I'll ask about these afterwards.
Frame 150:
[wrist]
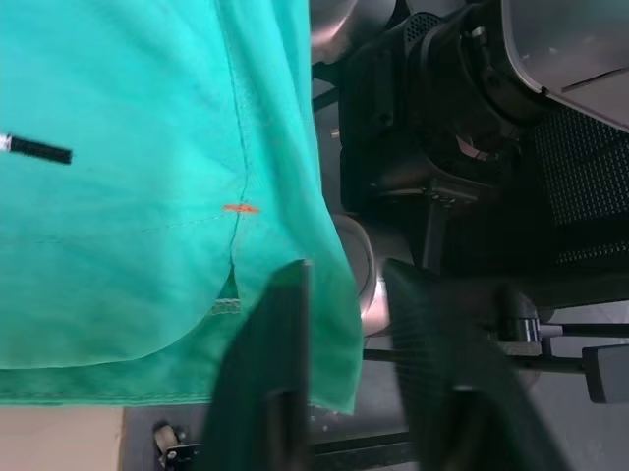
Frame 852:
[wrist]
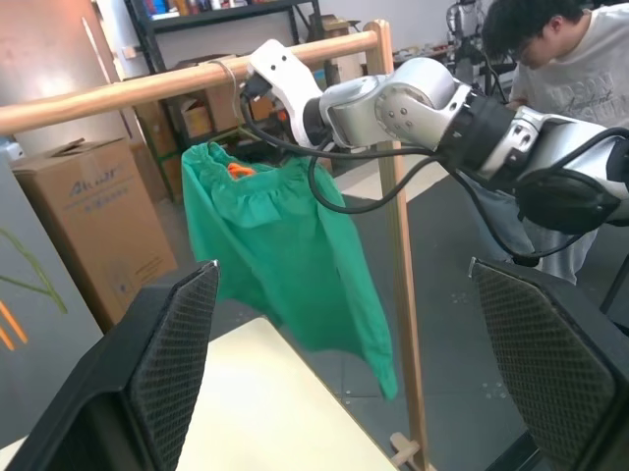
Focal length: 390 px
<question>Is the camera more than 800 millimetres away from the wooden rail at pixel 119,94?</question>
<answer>No</answer>
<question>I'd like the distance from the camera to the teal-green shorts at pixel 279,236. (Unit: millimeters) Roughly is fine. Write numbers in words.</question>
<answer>Four hundred sixty-one millimetres</answer>
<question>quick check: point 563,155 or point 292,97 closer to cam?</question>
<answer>Point 563,155</answer>
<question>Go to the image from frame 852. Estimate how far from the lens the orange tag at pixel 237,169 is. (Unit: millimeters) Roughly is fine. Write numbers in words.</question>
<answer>Four hundred forty-seven millimetres</answer>
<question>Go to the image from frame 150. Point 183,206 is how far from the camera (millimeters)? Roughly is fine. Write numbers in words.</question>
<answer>One hundred six millimetres</answer>
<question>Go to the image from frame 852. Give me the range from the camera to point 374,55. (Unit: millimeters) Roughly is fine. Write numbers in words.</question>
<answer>Five hundred ninety-three millimetres</answer>
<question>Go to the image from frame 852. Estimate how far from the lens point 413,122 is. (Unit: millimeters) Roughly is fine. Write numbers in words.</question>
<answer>Three hundred thirteen millimetres</answer>
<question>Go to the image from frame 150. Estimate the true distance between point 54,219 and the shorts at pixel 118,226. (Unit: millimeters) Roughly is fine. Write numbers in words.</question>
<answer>Fifteen millimetres</answer>
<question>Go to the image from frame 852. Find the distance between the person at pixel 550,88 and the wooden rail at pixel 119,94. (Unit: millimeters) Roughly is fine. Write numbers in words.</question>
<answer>One thousand forty-eight millimetres</answer>
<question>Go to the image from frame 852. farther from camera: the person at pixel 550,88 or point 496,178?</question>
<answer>The person at pixel 550,88</answer>
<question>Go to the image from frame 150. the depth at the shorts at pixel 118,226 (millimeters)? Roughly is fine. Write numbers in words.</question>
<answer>One hundred millimetres</answer>
